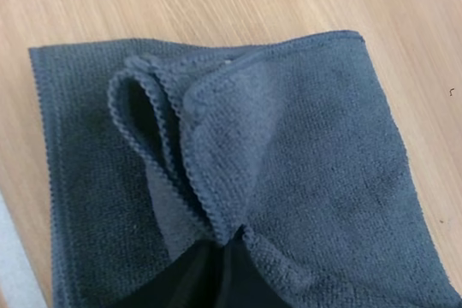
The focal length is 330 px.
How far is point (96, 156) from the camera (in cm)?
14.1
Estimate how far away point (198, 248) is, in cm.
10.9
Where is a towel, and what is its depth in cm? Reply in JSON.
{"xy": [180, 145], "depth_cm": 12.4}
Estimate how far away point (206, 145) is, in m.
0.122
